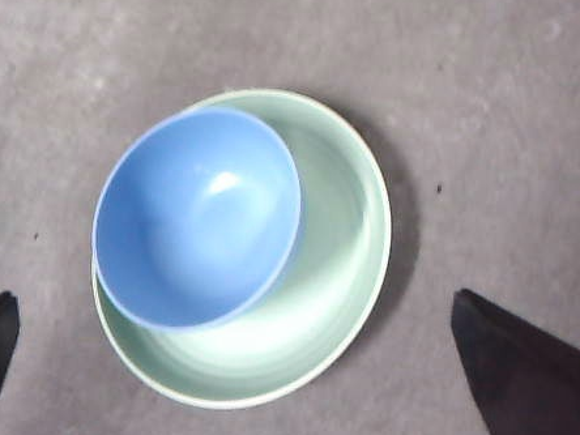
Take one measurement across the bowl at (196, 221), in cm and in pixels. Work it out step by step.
True size ≈ 12.9 cm
Opposite edges: (196, 110), (196, 327)
Size in the image = 327 - 110 = 217 px
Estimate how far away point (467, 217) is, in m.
0.33
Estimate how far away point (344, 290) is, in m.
0.34
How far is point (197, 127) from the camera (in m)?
0.37
